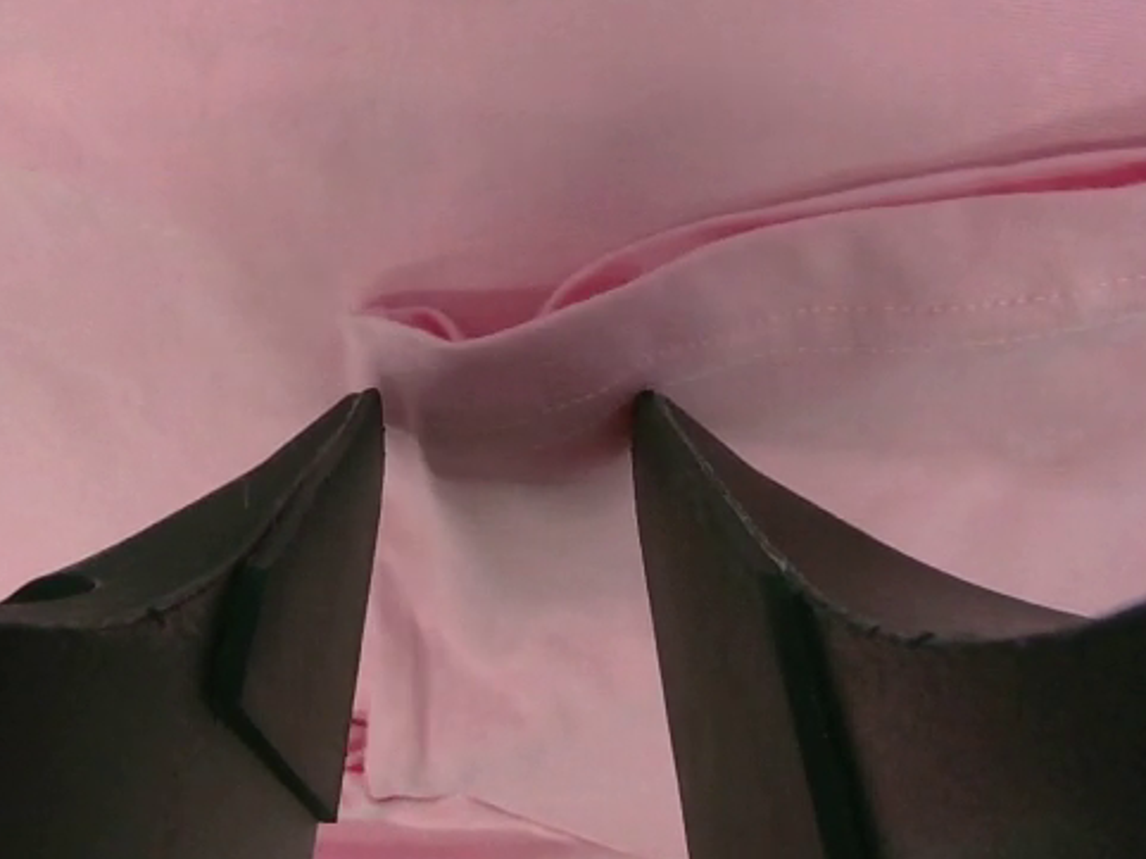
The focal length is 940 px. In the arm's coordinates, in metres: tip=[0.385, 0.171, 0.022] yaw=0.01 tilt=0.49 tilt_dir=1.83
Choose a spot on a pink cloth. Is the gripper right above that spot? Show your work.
Pink cloth: at (212, 74)
Going straight down, the gripper lands at: (512, 391)
Offset right in the image ≈ -0.045 m
Offset up in the image ≈ 0.051 m
Image right, in the arm's axes = (cos(yaw), sin(yaw)) = (cos(0.01), sin(0.01)) = (1.000, 0.010)
Image up, in the arm's axes = (-sin(yaw), cos(yaw)) = (-0.010, 1.000)
Move = offset right × image right + offset up × image up = -0.045 × (1.000, 0.010) + 0.051 × (-0.010, 1.000) = (-0.046, 0.051) m
New position = tip + move = (0.385, 0.171) + (-0.046, 0.051) = (0.339, 0.222) m
Distance to move = √((-0.046)² + 0.051²) = 0.069 m
Lined up (within 0.02 m)? 0.069 ≥ 0.02, so no
